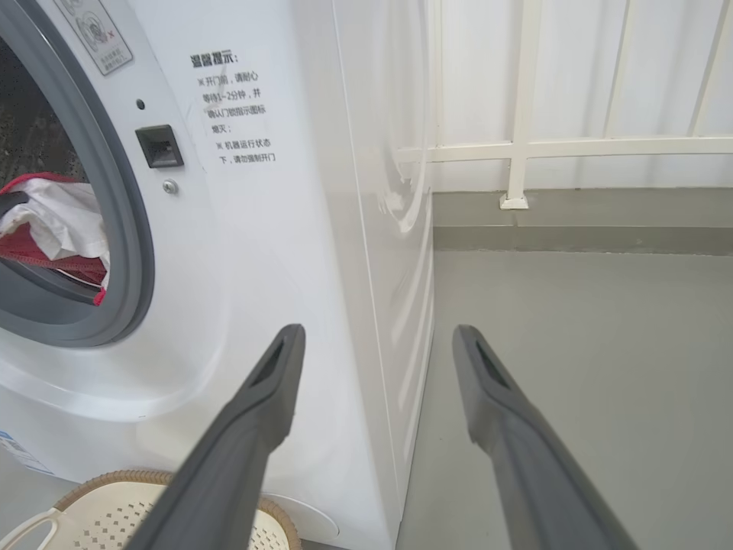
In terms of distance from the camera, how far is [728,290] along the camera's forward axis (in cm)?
71.3

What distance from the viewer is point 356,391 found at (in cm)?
24.2

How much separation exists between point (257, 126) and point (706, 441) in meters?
0.66

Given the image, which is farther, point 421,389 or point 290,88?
point 421,389

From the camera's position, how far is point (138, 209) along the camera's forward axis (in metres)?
0.23

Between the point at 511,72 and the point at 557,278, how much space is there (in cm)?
47.9

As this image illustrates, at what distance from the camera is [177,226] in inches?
8.92

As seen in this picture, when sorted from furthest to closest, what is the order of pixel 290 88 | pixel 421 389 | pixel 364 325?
pixel 421 389 > pixel 364 325 > pixel 290 88

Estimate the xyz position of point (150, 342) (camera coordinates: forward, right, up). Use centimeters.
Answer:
(30.4, -17.8, -5.6)

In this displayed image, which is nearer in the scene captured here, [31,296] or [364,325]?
[364,325]

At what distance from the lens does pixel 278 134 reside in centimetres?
16.0

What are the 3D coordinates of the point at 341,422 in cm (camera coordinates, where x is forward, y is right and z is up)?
(26.4, -1.8, -10.5)

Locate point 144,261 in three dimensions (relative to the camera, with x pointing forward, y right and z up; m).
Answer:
(0.253, -0.152, 0.009)

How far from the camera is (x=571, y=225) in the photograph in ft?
2.87

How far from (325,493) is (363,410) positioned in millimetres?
135

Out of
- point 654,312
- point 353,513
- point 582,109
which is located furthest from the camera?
point 582,109

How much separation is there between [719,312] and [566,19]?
0.68 m

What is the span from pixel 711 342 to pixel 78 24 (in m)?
0.89

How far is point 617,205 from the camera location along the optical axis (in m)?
0.93

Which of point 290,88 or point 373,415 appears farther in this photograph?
point 373,415

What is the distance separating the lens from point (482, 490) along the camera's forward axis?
46.7 centimetres

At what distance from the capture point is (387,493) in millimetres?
328

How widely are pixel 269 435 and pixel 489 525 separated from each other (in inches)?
18.58
